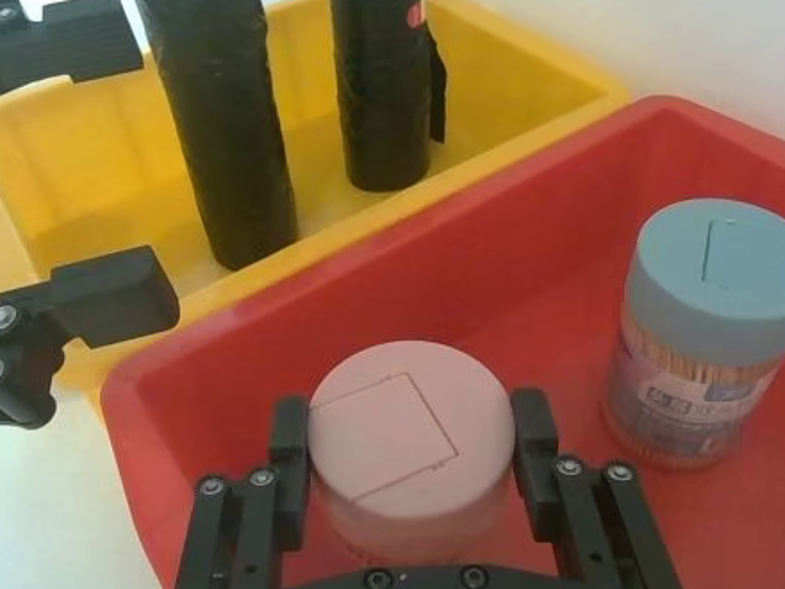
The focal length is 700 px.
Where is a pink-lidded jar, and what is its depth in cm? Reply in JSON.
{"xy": [398, 461], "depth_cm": 15.3}
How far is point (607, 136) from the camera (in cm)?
26.2
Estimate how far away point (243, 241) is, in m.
0.298
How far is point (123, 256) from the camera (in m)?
0.125
